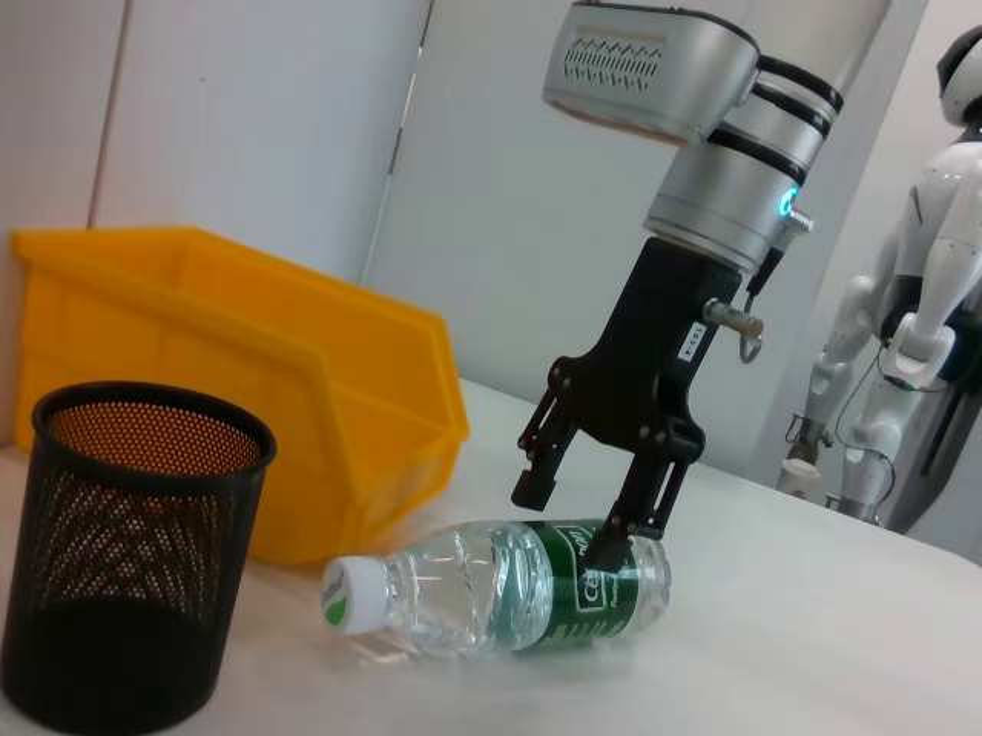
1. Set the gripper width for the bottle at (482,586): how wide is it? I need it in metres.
Best guess: 0.058 metres.
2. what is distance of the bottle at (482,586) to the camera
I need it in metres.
The depth is 0.417 metres.
